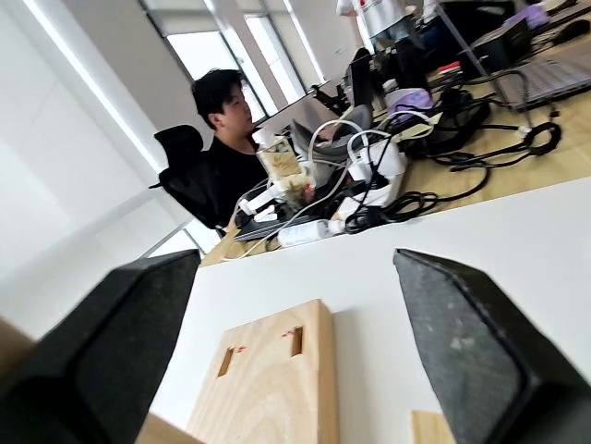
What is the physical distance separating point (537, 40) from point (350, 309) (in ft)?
3.990

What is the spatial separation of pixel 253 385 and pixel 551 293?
254mm

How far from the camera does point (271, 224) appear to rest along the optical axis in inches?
25.43

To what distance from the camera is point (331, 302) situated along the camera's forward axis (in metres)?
0.336

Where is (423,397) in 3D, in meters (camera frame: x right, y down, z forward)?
(0.092, 0.114, 0.201)

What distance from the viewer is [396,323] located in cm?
26.5

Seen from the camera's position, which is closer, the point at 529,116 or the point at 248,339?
the point at 248,339

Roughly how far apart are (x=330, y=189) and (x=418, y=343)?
1.774 ft

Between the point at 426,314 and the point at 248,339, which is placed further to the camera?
the point at 248,339

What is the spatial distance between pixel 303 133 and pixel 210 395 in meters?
0.498

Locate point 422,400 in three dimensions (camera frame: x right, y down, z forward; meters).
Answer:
(0.090, 0.115, 0.199)

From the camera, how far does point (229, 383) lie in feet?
0.889

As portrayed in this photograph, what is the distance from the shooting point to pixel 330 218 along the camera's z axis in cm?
55.2

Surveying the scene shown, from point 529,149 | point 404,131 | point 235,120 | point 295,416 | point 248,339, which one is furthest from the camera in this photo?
point 235,120

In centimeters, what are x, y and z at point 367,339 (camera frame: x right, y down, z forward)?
(6.9, 9.7, 26.6)

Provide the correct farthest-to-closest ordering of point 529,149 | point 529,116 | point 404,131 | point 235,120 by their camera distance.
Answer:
point 235,120 → point 404,131 → point 529,116 → point 529,149

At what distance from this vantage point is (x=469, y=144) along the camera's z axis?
52.4 cm

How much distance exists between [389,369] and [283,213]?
0.474 m

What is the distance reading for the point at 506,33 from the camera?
84.4 cm

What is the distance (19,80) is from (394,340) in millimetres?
1978

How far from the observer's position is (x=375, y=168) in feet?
1.578

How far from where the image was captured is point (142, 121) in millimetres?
1507

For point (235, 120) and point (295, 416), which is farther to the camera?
point (235, 120)
